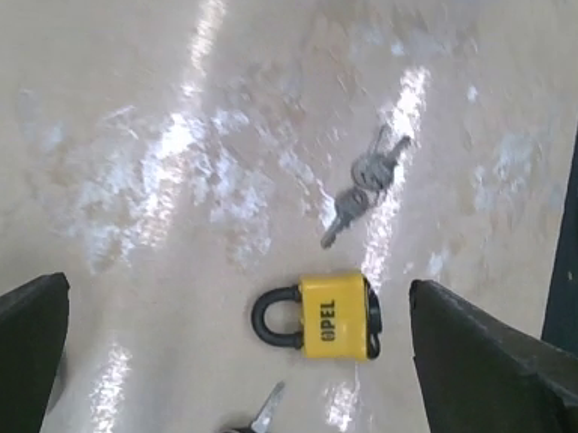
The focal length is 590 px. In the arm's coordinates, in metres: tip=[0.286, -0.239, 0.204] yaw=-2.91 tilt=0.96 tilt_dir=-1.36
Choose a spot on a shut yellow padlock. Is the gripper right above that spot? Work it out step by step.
Shut yellow padlock: pixel (330, 317)
Where the gripper would land: (238, 274)
Error right in the image ≈ 0.049 m
Error up in the image ≈ -0.022 m
Image right, in the arm's axes = (cos(yaw), sin(yaw)) = (cos(-2.91), sin(-2.91)) = (-0.973, -0.230)
Image up, in the arm's axes = (-sin(yaw), cos(yaw)) = (0.230, -0.973)
Move = error right × image right + error up × image up = 0.049 × (-0.973, -0.230) + (-0.022) × (0.230, -0.973) = (-0.053, 0.010) m
Target = tip + move = (0.286, -0.239) + (-0.053, 0.010) = (0.233, -0.229) m
Length of the move = √((-0.053)² + 0.010²) = 0.054 m
Lined up (within 0.02 m)? 0.054 ≥ 0.02, so no
